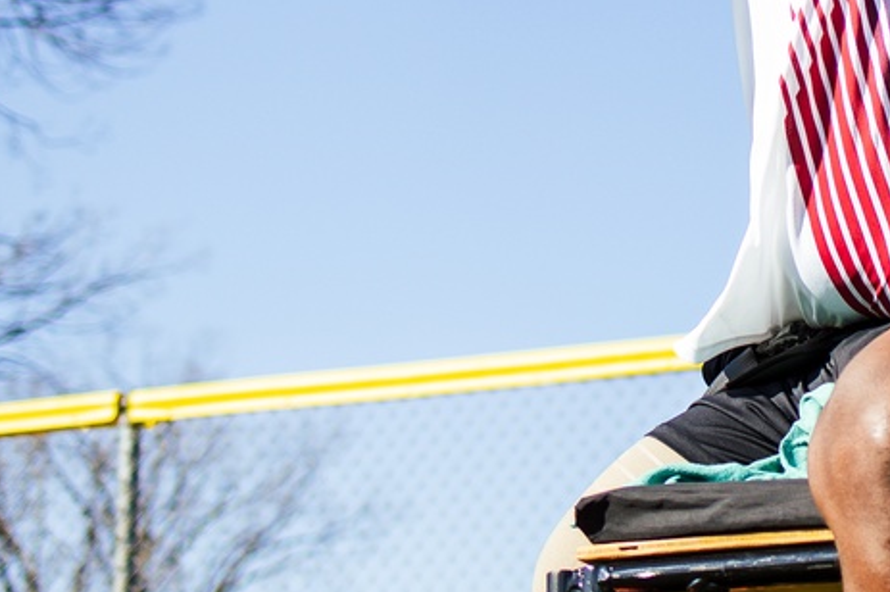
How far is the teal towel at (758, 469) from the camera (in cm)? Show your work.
Opposite edges: (644, 483), (833, 380)
True span ≈ 28.1 cm
Apparent span = √((833 - 644)² + (483 - 380)²) = 215 px
Focal length ≈ 2320 px
Distance = focal length × true span / apparent span = 2320 × 28.1 / 215 = 303.2 cm
